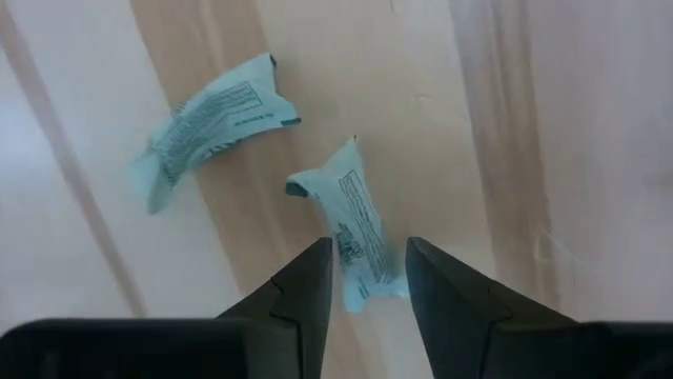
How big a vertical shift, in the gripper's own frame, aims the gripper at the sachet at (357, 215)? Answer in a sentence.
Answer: Viewed through the wrist-mounted camera, the sachet at (357, 215) is displaced vertically from the gripper's boresight by 1 cm up.
